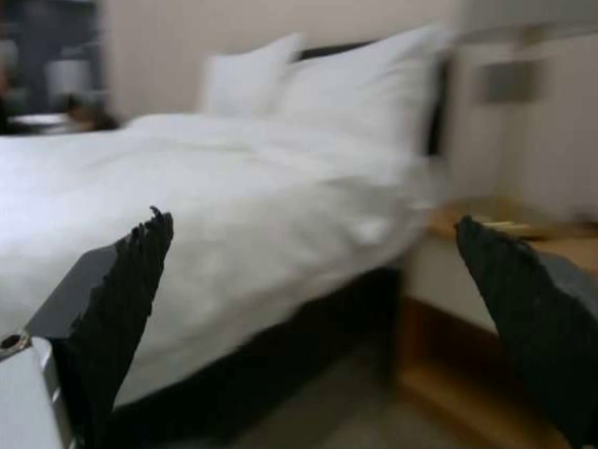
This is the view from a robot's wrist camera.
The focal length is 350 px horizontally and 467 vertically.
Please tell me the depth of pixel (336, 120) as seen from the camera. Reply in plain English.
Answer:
47.2 inches, roughly.
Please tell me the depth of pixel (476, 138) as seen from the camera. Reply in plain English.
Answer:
46.6 inches, roughly.
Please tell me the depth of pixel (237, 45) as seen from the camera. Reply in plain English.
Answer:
79.2 inches, roughly.
